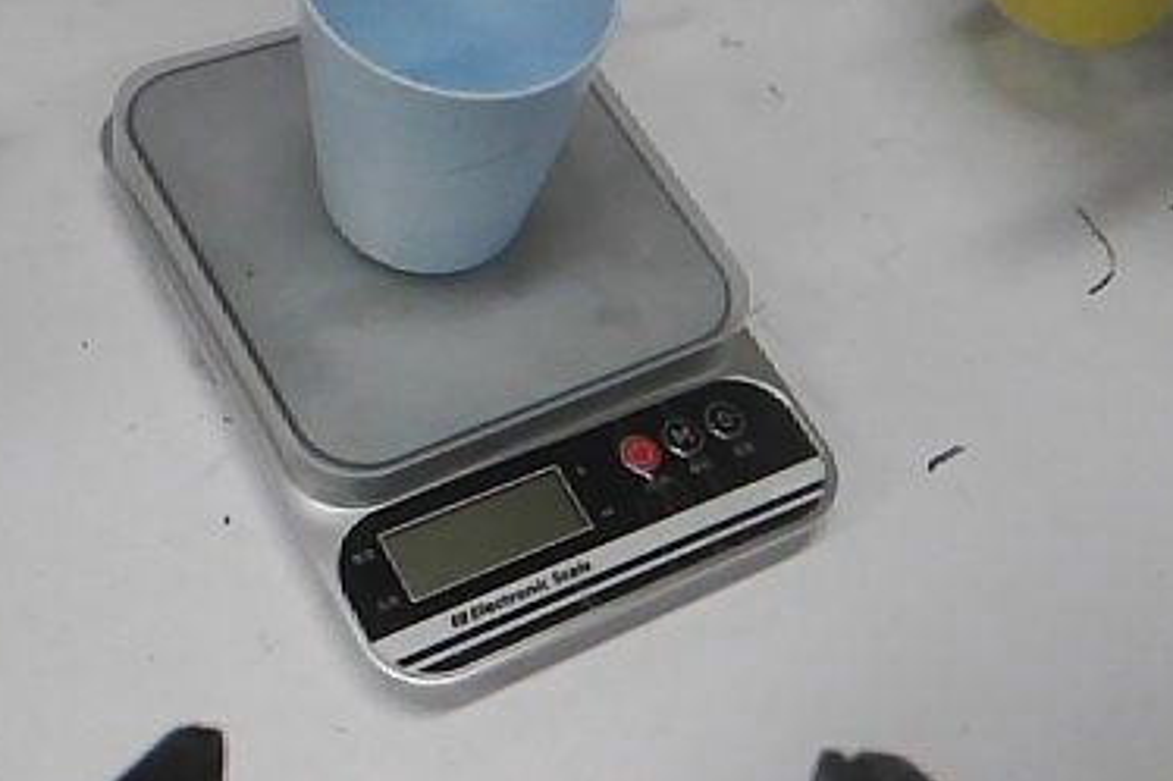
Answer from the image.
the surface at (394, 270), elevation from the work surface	39mm
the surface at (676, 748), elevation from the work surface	0mm
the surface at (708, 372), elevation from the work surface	21mm
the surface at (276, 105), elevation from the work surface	39mm
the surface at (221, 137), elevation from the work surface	39mm
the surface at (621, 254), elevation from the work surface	37mm
